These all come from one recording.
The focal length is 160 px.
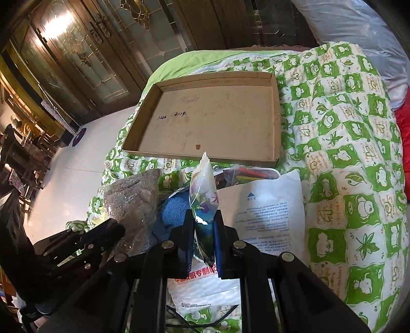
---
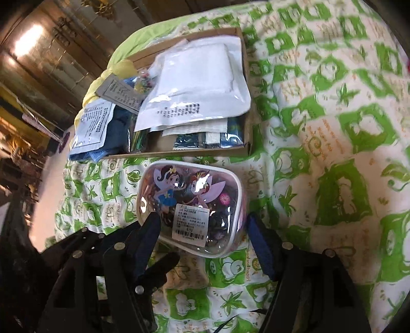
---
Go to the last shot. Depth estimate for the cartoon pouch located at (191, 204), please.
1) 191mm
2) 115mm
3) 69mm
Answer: 2) 115mm
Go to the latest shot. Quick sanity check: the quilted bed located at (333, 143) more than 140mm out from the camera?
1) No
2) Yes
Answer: 1) No
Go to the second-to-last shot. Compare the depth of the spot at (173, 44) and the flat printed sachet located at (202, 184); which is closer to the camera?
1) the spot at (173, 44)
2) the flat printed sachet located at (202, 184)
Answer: 2) the flat printed sachet located at (202, 184)
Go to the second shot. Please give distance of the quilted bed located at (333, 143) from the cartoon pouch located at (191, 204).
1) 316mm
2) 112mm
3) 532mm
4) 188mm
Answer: 2) 112mm
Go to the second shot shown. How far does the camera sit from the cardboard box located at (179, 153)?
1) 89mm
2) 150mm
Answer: 2) 150mm
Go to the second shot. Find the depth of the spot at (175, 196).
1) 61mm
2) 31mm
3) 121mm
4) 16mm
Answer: 3) 121mm
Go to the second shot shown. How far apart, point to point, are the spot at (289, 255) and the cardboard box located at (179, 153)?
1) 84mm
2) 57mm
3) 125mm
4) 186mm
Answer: 3) 125mm
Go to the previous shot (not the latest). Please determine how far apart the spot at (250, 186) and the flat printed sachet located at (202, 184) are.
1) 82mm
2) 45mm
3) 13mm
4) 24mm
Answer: 1) 82mm
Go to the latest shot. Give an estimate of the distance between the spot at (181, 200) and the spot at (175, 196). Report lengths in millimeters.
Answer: 7mm
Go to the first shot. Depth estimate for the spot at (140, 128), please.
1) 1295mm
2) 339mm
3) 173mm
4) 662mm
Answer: 2) 339mm
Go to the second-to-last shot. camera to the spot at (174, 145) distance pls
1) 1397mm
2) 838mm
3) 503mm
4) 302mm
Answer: 4) 302mm
